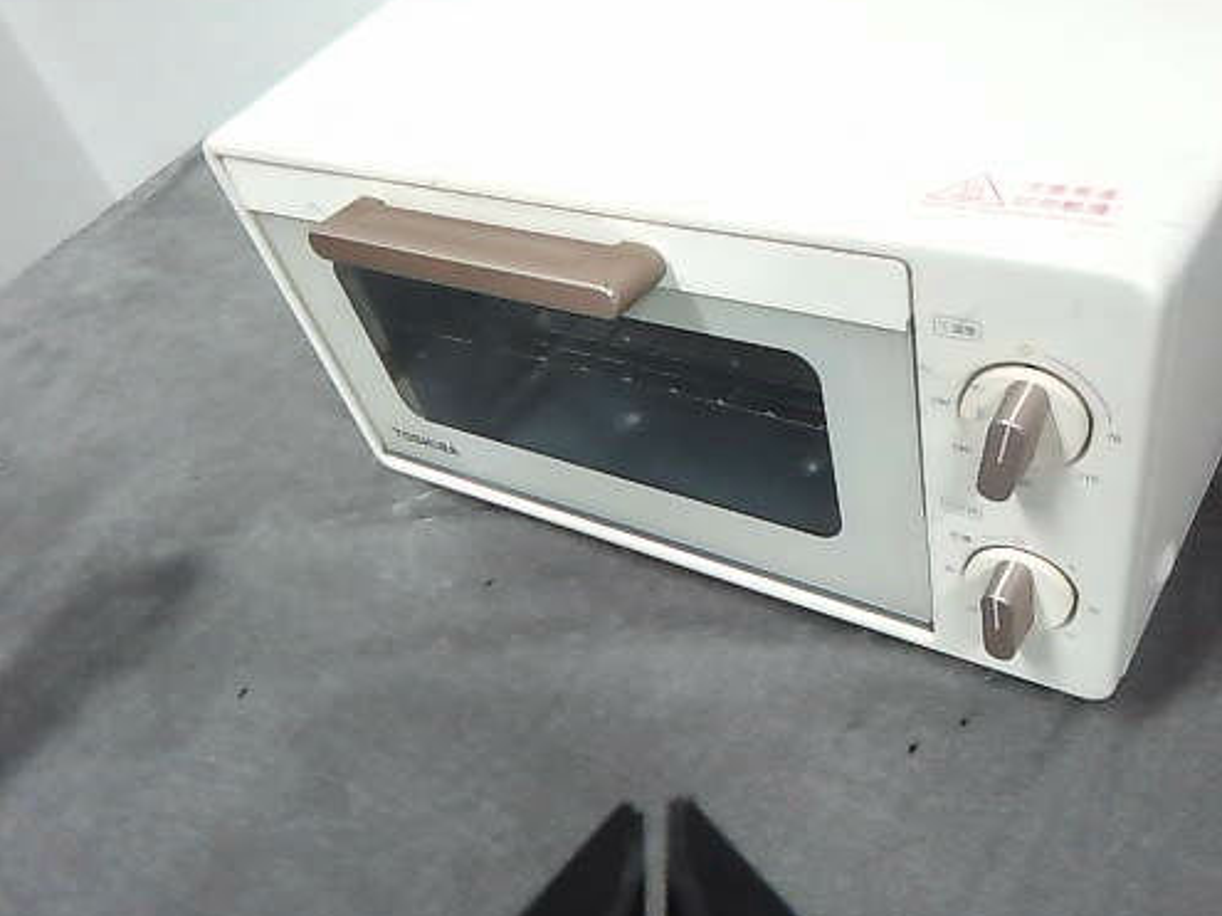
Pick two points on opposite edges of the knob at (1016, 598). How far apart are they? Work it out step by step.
Actual span ≈ 2.9 cm
Opposite edges: (981, 607), (1070, 585)
Span in pixels = sqrt((1070 - 981)^2 + (607 - 585)^2) = 92 px
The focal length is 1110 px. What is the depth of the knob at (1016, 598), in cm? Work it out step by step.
Depth = focal length * actual span / span in pixels = 1110 * 2.9 / 92 = 35.0 cm
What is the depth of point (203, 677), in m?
0.526
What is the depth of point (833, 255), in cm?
30.4
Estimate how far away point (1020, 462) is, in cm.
30.4
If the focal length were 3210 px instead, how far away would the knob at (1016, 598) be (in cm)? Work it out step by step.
Depth = focal length * actual span / span in pixels = 3210 * 2.9 / 92 = 101.2 cm
